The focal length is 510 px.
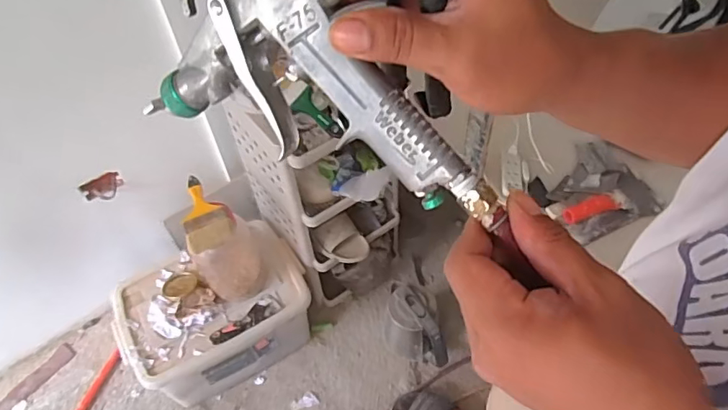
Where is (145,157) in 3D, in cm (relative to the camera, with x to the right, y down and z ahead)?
(-56.4, -12.1, 130.6)

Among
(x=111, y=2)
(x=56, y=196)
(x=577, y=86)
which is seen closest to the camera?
(x=577, y=86)

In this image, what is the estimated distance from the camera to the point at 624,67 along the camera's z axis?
264 millimetres

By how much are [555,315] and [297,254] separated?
1.198 metres

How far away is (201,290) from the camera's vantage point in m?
1.321

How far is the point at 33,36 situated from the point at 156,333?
28.51 inches

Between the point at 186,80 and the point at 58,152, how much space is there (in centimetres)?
110.9

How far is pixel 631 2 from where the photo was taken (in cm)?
127.4

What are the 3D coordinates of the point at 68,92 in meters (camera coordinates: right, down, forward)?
(-0.669, -0.254, 1.144)

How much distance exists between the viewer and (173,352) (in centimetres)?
123.2

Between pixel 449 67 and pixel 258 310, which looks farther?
pixel 258 310

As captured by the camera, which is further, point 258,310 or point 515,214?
point 258,310

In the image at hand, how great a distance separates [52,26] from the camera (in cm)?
104.8

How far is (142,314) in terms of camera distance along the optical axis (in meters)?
1.302

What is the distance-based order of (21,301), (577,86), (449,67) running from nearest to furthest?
1. (449,67)
2. (577,86)
3. (21,301)

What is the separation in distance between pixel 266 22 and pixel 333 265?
1.161 meters

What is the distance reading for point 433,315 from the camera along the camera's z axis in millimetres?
1298

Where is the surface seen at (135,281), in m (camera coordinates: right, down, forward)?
(-0.627, 0.211, 1.381)

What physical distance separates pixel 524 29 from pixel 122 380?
1.580m

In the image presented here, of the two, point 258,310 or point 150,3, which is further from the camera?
point 258,310

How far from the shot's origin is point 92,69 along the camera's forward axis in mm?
1140

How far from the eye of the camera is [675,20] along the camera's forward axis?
4.081 ft

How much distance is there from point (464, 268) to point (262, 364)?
4.421 ft
